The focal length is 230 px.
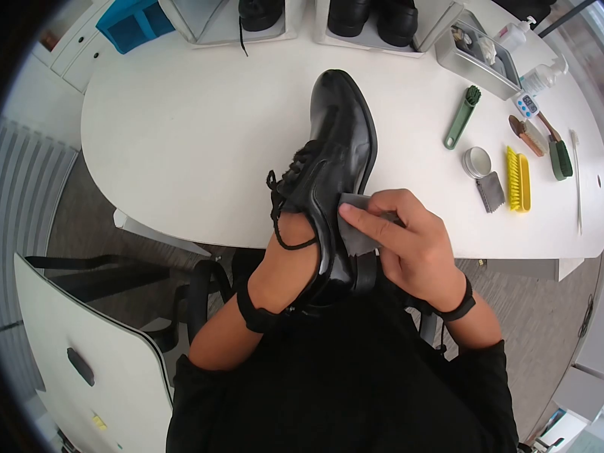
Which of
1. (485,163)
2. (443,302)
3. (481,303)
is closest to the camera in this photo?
(443,302)

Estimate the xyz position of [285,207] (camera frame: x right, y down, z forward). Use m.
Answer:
(-0.016, -0.019, 0.225)

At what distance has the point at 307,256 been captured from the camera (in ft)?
0.725

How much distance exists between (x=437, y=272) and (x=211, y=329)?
264 millimetres

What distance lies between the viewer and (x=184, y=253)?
1030 millimetres

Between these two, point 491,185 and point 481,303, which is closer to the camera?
point 481,303

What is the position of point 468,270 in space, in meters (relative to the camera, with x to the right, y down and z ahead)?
(0.891, 0.236, 0.995)

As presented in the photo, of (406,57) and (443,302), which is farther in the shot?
(406,57)

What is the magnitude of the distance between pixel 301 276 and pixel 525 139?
0.588 meters

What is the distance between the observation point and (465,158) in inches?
12.57

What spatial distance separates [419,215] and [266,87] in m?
0.323

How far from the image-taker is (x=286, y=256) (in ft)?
0.732

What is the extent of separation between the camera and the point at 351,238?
21.1 cm

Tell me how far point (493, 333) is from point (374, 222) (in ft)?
0.948

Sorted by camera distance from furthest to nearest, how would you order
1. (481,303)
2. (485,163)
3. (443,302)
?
1. (485,163)
2. (481,303)
3. (443,302)

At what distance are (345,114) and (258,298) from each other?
0.219 metres

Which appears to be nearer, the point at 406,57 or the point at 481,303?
the point at 481,303

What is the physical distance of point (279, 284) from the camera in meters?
0.223

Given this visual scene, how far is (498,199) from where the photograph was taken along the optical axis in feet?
1.043

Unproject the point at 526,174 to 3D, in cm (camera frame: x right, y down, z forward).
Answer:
(46.6, -12.0, 30.5)

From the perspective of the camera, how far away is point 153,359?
0.980 ft

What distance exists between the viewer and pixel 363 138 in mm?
233

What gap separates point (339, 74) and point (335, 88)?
0.082 ft
